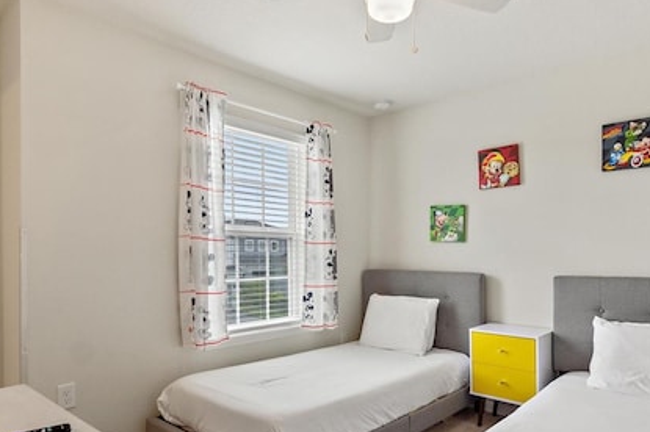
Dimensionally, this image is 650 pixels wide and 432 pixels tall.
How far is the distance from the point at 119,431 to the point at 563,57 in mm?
3622

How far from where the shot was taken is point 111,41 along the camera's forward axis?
258 cm

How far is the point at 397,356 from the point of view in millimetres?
3108

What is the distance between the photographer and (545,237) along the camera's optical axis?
3.05m

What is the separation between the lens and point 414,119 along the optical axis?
3.90m

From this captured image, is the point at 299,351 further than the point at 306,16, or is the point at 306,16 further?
the point at 299,351

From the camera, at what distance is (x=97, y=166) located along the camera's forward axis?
247cm

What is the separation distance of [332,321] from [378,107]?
6.21 ft

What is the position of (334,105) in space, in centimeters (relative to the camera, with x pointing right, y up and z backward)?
(9, 96, -388)

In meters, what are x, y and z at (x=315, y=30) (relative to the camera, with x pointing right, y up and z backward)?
(-0.05, 1.07, -2.61)

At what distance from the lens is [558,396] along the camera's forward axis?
2134mm

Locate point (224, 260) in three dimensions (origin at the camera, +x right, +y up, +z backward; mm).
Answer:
(-661, -304, -2857)

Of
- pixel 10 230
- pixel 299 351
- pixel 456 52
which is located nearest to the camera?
pixel 10 230

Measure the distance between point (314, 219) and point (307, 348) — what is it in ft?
3.48

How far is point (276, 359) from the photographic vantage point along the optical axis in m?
3.00

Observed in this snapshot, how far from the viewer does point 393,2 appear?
5.70 feet

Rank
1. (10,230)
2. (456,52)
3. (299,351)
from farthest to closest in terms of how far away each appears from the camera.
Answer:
(299,351) → (456,52) → (10,230)

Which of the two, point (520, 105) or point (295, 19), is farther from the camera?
point (520, 105)

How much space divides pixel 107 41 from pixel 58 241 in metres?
1.17

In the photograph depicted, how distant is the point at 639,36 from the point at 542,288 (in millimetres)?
1675

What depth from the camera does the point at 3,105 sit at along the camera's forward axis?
2.43 metres

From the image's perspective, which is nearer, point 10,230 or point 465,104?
point 10,230

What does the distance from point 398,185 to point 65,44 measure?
2.66 m
